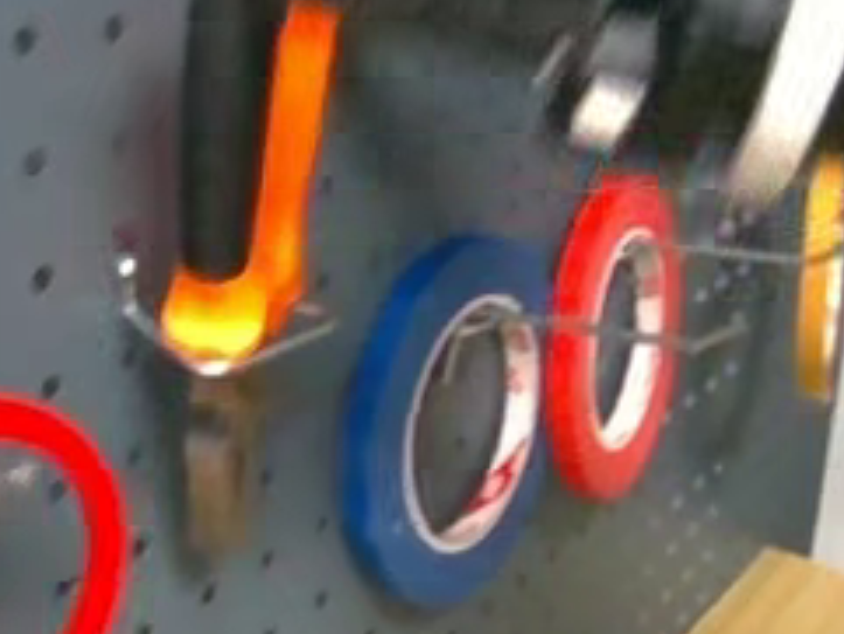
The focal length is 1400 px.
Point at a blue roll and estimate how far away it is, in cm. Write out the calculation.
Position in the image: (471, 278)
Endpoints: (439, 604), (448, 240)
Span in the image = sqrt((448 - 439)**2 + (604 - 240)**2) = 364 px
Actual span ~ 11.0 cm
Depth = focal length * actual span / span in the image = 1400 * 11.0 / 364 = 42.3 cm
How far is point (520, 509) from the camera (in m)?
0.45
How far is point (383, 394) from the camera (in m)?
0.37
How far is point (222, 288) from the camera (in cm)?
28.1
